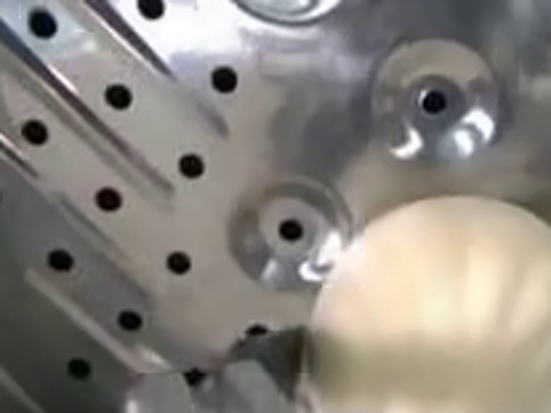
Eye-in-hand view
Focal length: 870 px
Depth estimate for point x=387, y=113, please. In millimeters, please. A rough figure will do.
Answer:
roughly 220 millimetres
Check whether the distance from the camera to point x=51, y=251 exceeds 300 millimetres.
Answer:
no
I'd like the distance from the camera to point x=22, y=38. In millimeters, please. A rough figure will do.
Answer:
roughly 227 millimetres
